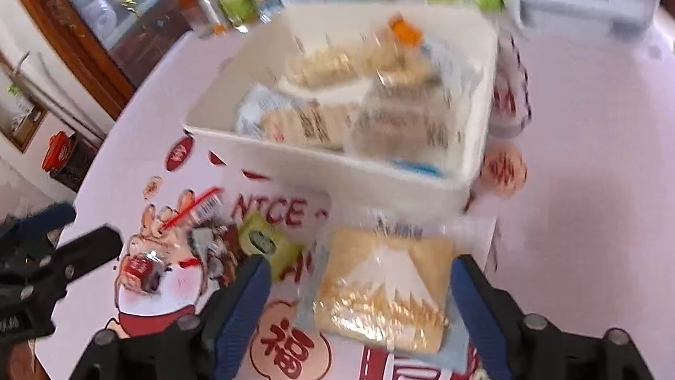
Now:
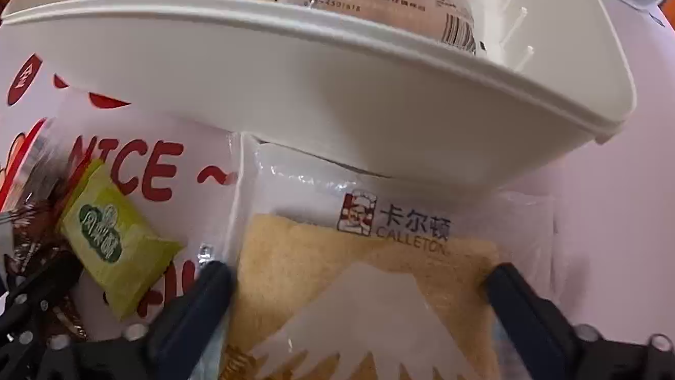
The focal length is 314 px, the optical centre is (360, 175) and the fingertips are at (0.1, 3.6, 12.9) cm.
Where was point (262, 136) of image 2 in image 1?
[342, 195]
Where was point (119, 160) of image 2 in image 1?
[270, 208]
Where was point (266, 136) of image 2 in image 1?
[343, 195]
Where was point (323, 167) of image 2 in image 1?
[369, 207]
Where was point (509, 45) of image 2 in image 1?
[479, 130]
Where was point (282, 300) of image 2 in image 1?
[349, 263]
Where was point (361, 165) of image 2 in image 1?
[387, 206]
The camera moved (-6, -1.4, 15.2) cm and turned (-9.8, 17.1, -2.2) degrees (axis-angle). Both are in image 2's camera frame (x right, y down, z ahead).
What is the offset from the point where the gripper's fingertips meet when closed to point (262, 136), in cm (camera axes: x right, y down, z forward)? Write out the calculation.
Match in image 1: (342, 195)
Lens distortion: too large to triangulate
Estimated depth ≈ 13.7 cm
Right of the camera ≈ -4.4 cm
Down from the camera ≈ -1.8 cm
Offset = (right, down, depth) - fingertips = (-4.4, -1.8, 13.7) - (0.1, 3.6, 12.9) = (-4.5, -5.4, 0.8) cm
Is that point where the fingertips would close? no
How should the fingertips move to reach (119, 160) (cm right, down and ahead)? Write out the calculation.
Match in image 1: (270, 208)
Lens distortion: too large to triangulate
Estimated depth ≈ 13.4 cm
Right of the camera ≈ -13.1 cm
Down from the camera ≈ -0.8 cm
Offset = (right, down, depth) - fingertips = (-13.1, -0.8, 13.4) - (0.1, 3.6, 12.9) = (-13.2, -4.4, 0.5) cm
Is that point where the fingertips would close? no
